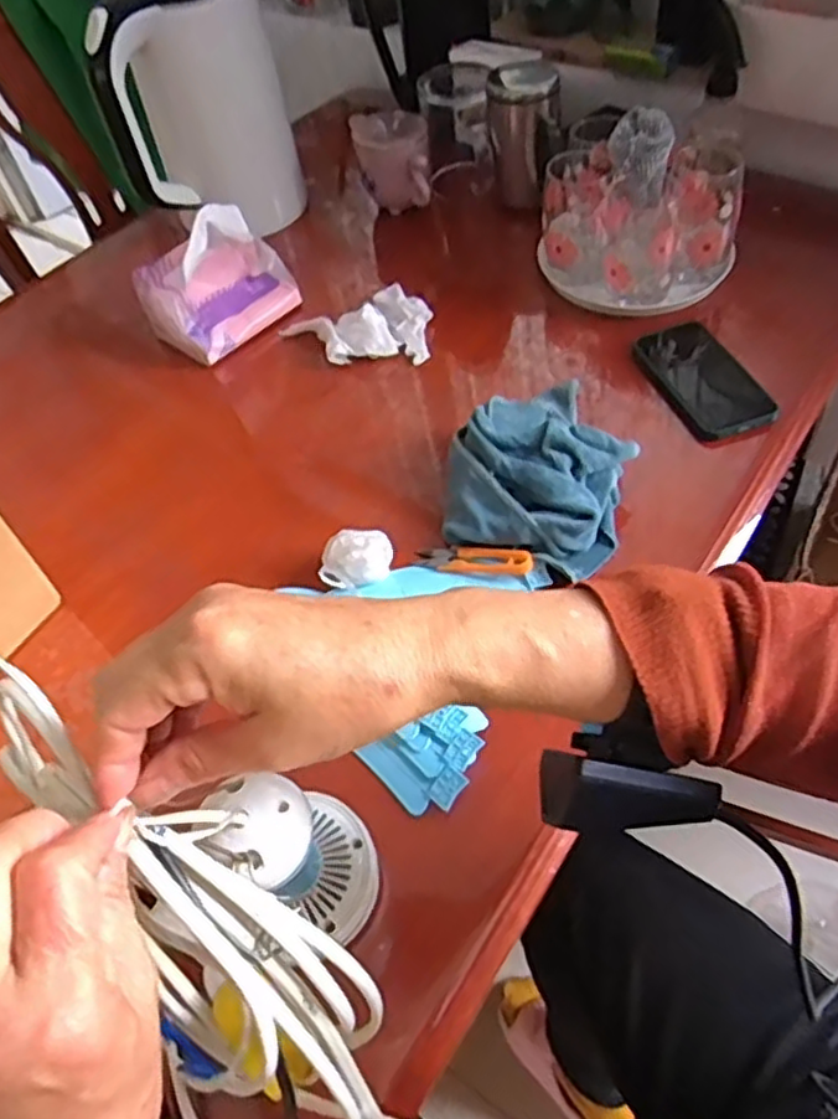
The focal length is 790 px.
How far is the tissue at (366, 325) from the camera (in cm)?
74.9
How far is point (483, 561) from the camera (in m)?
0.557
